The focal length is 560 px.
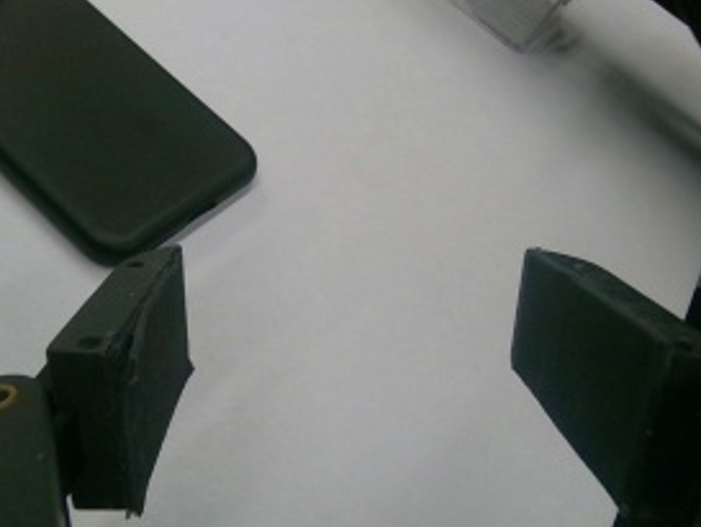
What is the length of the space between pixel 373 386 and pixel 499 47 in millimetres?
255

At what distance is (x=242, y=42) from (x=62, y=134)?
111 millimetres

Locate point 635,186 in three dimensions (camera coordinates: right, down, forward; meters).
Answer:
(0.162, -0.044, 0.337)

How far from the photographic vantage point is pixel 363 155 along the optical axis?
0.253 metres

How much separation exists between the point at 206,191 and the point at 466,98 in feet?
0.577

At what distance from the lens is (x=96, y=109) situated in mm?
192

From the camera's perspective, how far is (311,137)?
0.246m

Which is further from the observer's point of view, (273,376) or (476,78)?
(476,78)

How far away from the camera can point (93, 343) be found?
70 mm

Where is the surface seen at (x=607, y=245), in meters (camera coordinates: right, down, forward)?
(0.129, -0.009, 0.296)

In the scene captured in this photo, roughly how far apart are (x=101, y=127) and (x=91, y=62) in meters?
0.032

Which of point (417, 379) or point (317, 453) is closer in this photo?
point (317, 453)

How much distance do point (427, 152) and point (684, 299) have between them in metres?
0.152

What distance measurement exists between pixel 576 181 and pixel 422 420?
7.23 inches

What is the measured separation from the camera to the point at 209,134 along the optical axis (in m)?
0.208

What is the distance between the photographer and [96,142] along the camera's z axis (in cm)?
18.4

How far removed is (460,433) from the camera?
198mm

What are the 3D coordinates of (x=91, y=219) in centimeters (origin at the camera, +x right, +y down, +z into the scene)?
(-8.2, -1.4, 16.9)

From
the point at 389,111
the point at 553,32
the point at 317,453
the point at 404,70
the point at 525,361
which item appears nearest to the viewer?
the point at 525,361

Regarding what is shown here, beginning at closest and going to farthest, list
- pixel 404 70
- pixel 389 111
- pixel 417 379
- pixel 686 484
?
1. pixel 686 484
2. pixel 417 379
3. pixel 389 111
4. pixel 404 70

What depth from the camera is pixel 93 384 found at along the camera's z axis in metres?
0.068

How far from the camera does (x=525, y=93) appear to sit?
34.1 cm

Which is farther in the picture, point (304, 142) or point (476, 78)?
point (476, 78)
